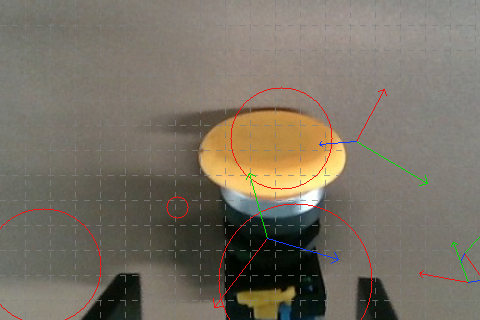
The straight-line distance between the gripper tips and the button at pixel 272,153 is 74 mm.
